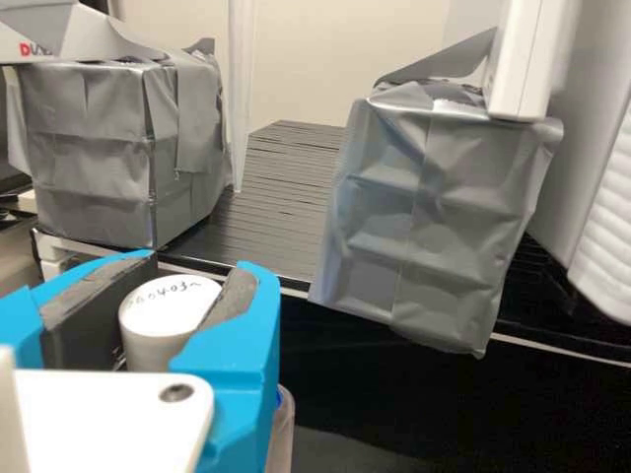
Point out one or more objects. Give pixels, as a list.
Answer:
- white cap (163, 326)

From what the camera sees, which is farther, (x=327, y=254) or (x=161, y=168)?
(x=161, y=168)

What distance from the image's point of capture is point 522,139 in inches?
6.74

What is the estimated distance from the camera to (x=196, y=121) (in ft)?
0.964

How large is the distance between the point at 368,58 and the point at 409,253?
28.55 inches

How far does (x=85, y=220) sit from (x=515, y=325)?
269mm

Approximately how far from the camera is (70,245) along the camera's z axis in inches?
11.82

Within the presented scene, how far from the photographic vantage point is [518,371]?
26.5 centimetres

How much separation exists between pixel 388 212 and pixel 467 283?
0.050 m

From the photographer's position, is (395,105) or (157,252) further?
(157,252)

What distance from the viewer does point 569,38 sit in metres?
0.220

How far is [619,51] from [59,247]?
0.340 meters

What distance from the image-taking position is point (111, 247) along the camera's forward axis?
29.0 cm

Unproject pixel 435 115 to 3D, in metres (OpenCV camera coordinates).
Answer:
(0.049, -0.050, 0.177)

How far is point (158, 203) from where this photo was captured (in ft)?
0.885

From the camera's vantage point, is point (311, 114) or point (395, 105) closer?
point (395, 105)

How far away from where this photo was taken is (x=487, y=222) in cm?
18.8

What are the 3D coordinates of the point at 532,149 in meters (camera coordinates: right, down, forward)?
(0.086, -0.035, 0.172)
